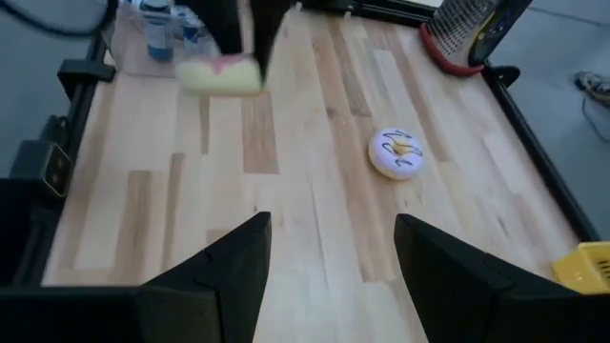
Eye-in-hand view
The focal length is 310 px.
nearer of point (477, 111) and point (143, 215):
point (143, 215)
range to point (396, 307):
14 inches
estimated depth of point (247, 60):
9 inches
camera range to point (166, 263):
12 inches
